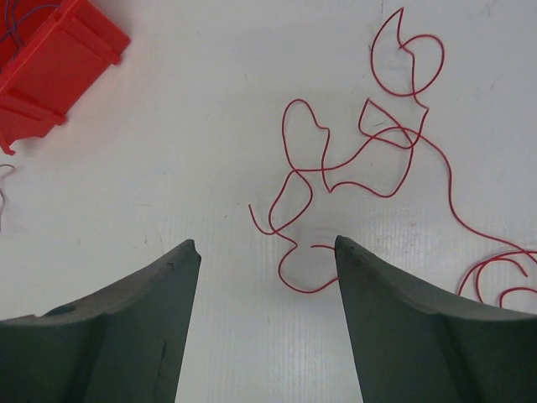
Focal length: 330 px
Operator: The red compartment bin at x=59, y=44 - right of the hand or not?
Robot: no
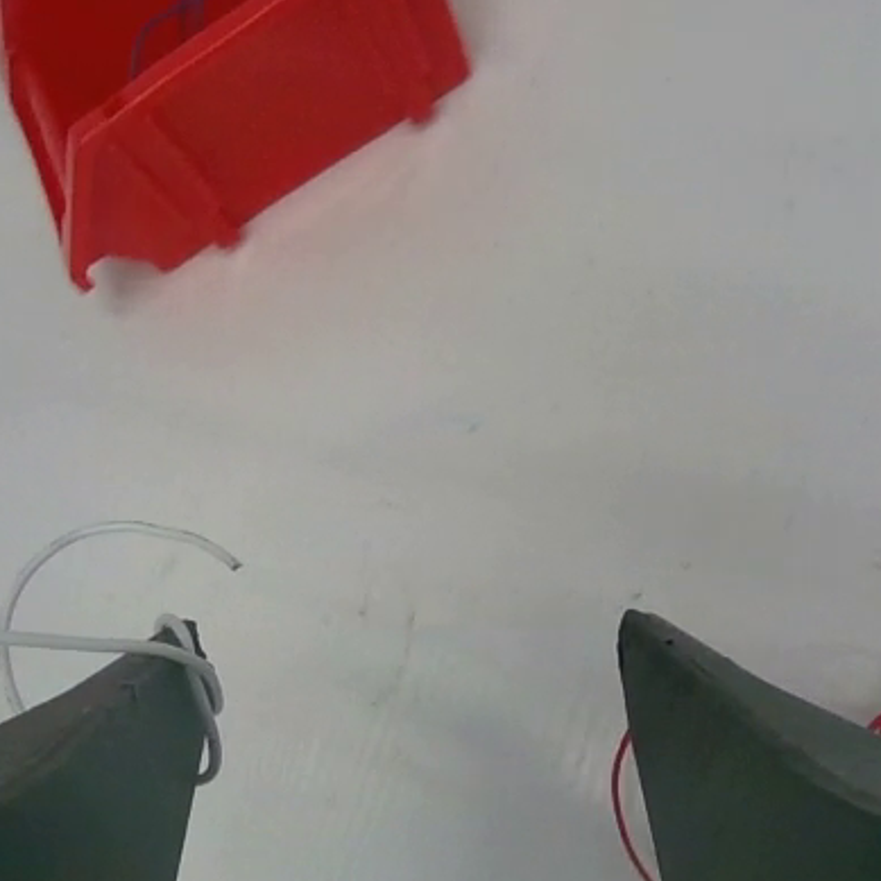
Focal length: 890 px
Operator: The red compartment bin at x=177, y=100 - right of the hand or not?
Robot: no
